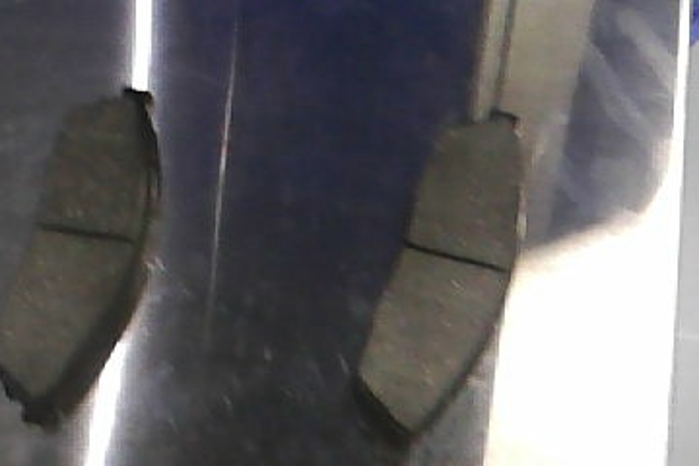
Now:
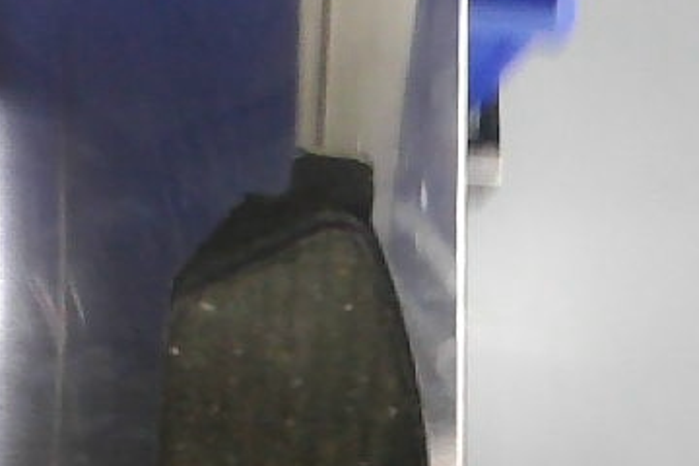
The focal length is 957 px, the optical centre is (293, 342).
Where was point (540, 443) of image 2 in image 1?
[688, 435]
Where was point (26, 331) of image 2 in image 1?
[244, 106]
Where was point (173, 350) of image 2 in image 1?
moved
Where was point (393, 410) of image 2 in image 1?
moved
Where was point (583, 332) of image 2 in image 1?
out of view
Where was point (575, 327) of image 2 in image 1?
out of view
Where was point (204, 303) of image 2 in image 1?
moved
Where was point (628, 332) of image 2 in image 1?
out of view
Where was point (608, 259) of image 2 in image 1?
out of view
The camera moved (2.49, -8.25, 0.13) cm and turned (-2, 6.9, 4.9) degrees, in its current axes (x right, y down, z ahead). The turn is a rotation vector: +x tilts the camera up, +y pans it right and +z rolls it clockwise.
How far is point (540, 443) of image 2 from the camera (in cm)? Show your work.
Match in image 1: (688, 435)
Lens distortion: small
Without the rotation = (688, 435) rotated by (2, -6.9, -4.9) degrees = (563, 370)
Shift in y = 370 − 443 = -73 px
Pixels from centre = 370 − 342 = 28 px
Depth = (focal length × move down − pixels from centre × move ahead) / shift = (957 × (-8.25) − 28 × 0.13) / (-73) = (-7895.25 − 3.64) / (-73) = -7898.89 / (-73) = 108.2 cm
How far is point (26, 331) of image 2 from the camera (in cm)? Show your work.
Match in image 1: (244, 106)
Lens distortion: small
Without the rotation = (244, 106) rotated by (2, -6.9, -4.9) degrees = (104, 77)
Shift in y = 77 − 331 = -254 px
Pixels from centre = 77 − 342 = -265 px
Depth = (focal length × move down − pixels from centre × move ahead) / shift = (957 × (-8.25) − (-265) × 0.13) / (-254) = (-7895.25 − (-34.45)) / (-254) = -7860.8 / (-254) = 30.9 cm
